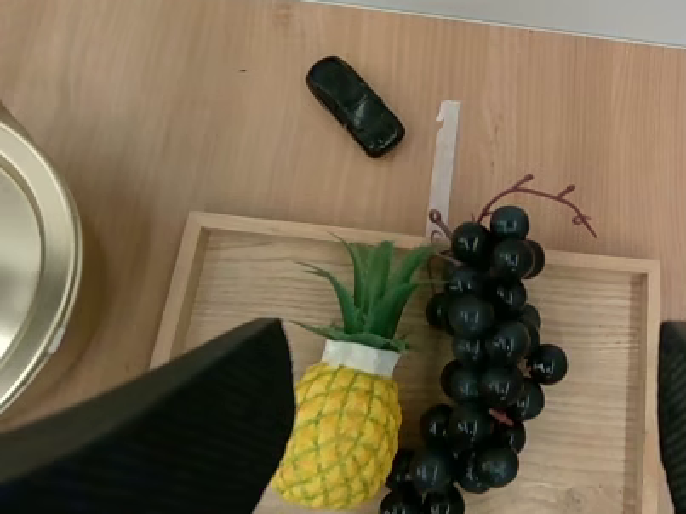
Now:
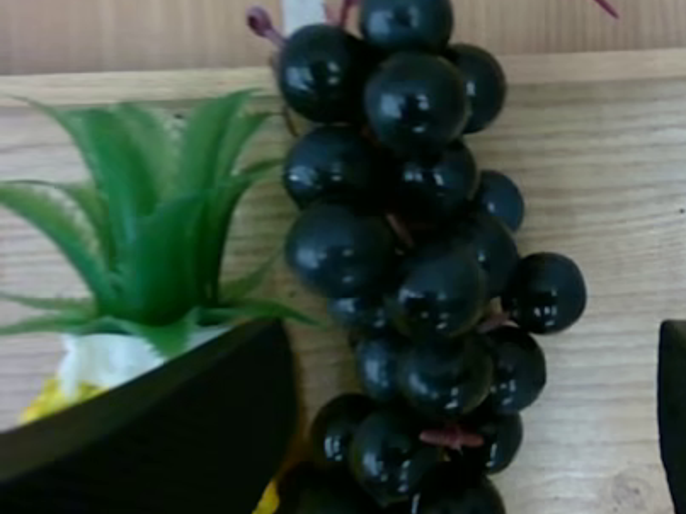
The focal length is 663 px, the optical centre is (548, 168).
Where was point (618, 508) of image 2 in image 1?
[567, 510]
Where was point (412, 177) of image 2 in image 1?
[499, 294]
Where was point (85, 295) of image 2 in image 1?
[299, 341]
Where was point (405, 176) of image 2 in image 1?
[497, 292]
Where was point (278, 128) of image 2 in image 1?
[419, 268]
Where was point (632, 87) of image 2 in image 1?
[599, 274]
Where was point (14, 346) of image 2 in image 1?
hidden
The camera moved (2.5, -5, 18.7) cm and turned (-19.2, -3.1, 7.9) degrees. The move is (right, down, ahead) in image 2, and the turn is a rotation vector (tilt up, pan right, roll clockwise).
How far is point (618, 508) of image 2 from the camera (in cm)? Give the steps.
Match in image 1: (567, 510)
Lens distortion: small
Without the rotation = (567, 510) rotated by (19.2, 3.1, -7.9) degrees = (627, 256)
Parallax in y = 256 - 508 = -252 px
Pixels from centre = 256 - 168 = 88 px
Depth = (focal length * move down - pixels from centre * move ahead) / parallax = (663 * (-5) - 88 * 18.7) / (-252) = (-3315 - 1645.6) / (-252) = -4960.6 / (-252) = 19.7 cm
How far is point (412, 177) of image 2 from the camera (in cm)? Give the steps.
Match in image 1: (499, 294)
Lens distortion: small
Without the rotation = (499, 294) rotated by (19.2, 3.1, -7.9) degrees = (538, 73)
Parallax in x = 538 - 412 = 126 px
Pixels from centre = 538 - 548 = -10 px
Depth = (focal length * move right - pixels from centre * move ahead) / parallax = (663 * 2.5 - (-10) * 18.7) / 126 = (1657.5 - (-187)) / 126 = 1844.5 / 126 = 14.6 cm
